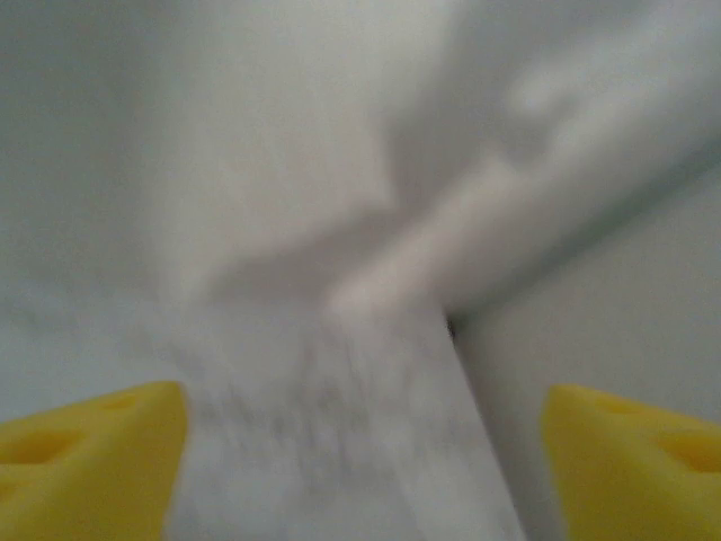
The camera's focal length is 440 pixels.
point (x=78, y=163) / point (x=292, y=123) distance (centimeters) ... 16.8
point (x=43, y=480) / point (x=615, y=61) distance (centimeters) ... 46.6
point (x=294, y=343) / point (x=362, y=427) distance (centimeters) ... 14.4
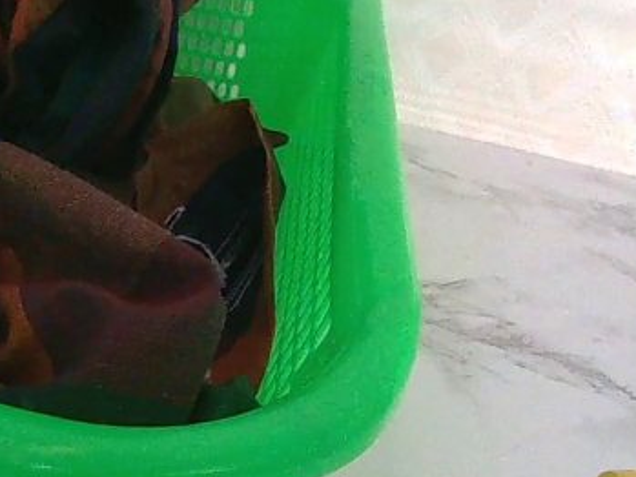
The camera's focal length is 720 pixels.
point (x=215, y=343) / point (x=591, y=95) distance (centimeters) ... 37.8
point (x=270, y=2) / point (x=432, y=141) distance (centimeters) ... 14.3
point (x=460, y=255) / point (x=520, y=201) distance (centimeters) ... 8.3
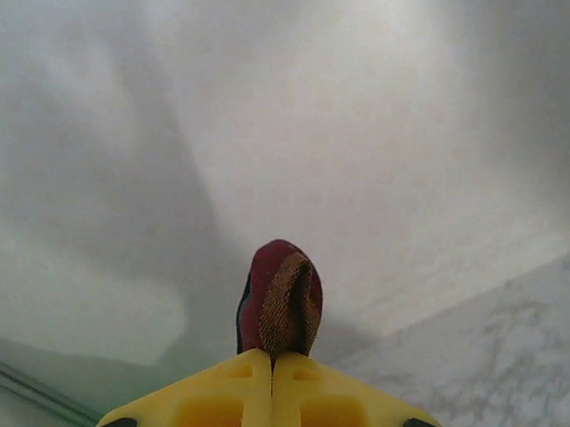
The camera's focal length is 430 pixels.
point (x=231, y=335) / point (x=499, y=300) distance (centimeters) ... 45.7
point (x=458, y=3) / point (x=556, y=220) distance (centimeters) ... 36.0
point (x=384, y=272) / point (x=20, y=426) distance (centimeters) ... 79.0
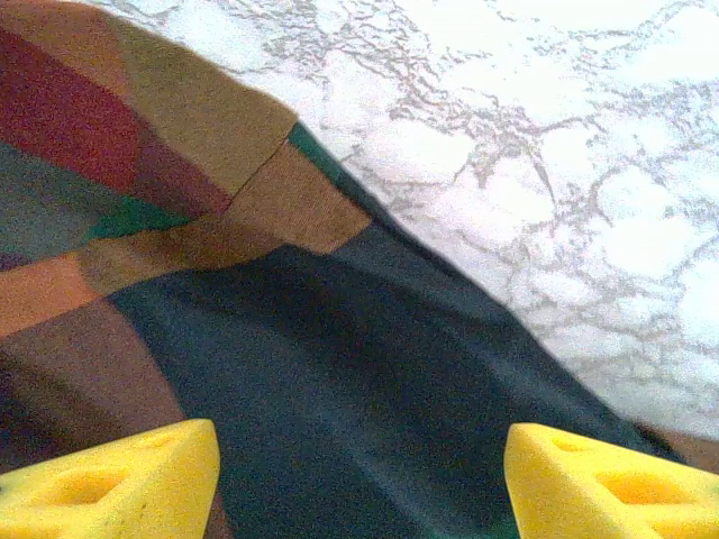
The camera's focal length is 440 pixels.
point (x=409, y=128) / point (x=287, y=63) distance (centimeters) ... 5.2
point (x=408, y=94) / point (x=94, y=386) distance (centimeters) ... 15.3
point (x=604, y=387) / point (x=369, y=55) distance (centimeters) ... 15.5
